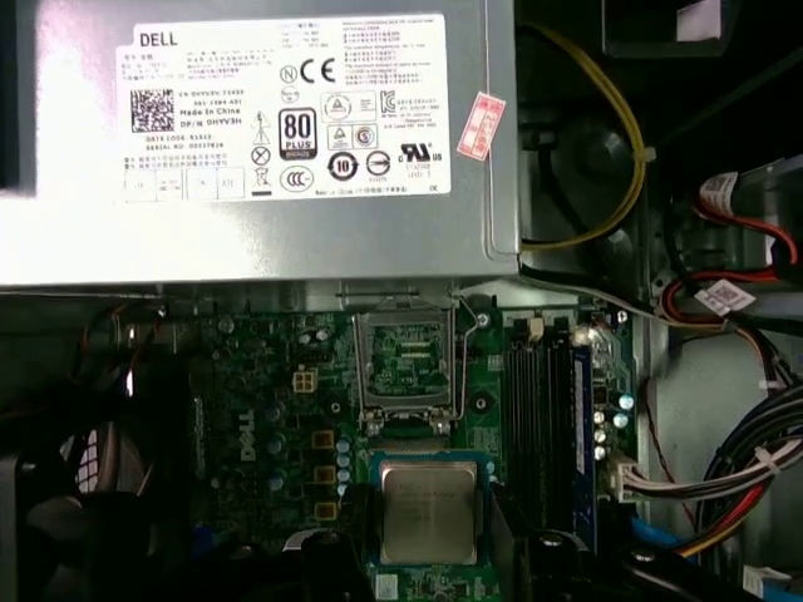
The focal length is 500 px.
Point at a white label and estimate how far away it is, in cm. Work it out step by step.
Pixel: (282, 109)
Opposite edges: (119, 115), (448, 103)
Size in the image = √((448 − 119)² + (115 − 103)²) = 329 px
Real size ≈ 7.8 cm
Depth = focal length × real size ÷ size in the image = 500 × 7.8 ÷ 329 = 11.9 cm
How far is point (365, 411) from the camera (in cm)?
25.2
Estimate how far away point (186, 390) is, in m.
0.227
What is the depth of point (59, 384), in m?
0.172
